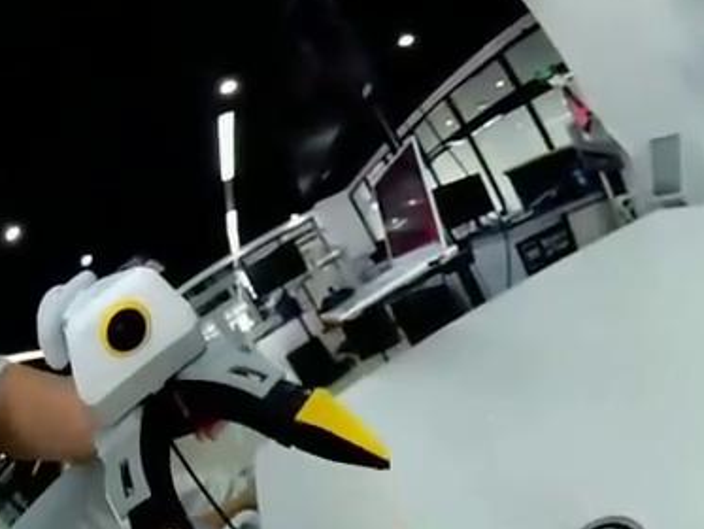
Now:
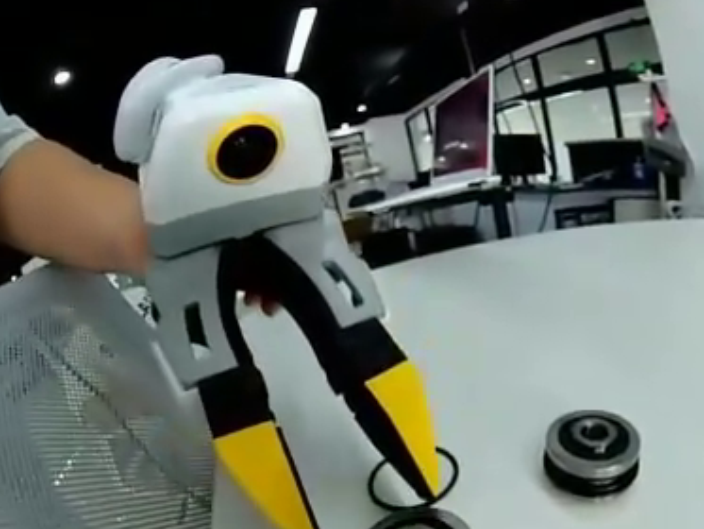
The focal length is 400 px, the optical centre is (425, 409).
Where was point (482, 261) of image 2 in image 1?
[459, 339]
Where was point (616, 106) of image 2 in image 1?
[538, 119]
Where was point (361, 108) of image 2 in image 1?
[304, 199]
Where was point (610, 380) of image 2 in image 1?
[615, 462]
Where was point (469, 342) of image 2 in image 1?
[475, 454]
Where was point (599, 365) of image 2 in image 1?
[601, 447]
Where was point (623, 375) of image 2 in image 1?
[626, 451]
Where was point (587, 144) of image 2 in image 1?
[524, 167]
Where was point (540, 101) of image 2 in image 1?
[467, 137]
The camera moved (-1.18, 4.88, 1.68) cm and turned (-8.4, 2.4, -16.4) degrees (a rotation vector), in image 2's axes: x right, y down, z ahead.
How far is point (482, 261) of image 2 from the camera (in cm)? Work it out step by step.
In image 1: (459, 339)
Lens distortion: too large to triangulate
Estimated depth ≈ 52.6 cm
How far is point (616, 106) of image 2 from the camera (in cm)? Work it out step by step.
In image 1: (538, 119)
Lens distortion: too large to triangulate
Estimated depth ≈ 216.4 cm
